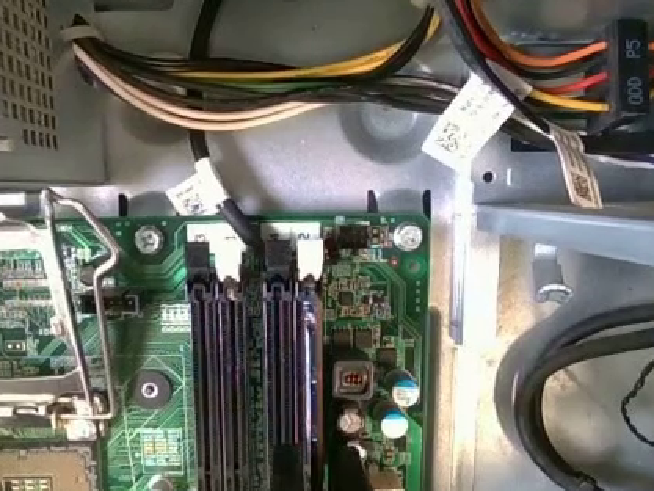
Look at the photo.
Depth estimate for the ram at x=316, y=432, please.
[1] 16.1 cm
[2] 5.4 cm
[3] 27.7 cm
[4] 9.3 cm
1
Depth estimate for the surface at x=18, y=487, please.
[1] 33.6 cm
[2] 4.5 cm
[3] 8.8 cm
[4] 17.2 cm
4
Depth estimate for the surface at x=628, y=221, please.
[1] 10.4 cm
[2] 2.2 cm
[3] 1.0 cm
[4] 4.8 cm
1
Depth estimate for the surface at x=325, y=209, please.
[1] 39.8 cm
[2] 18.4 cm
2
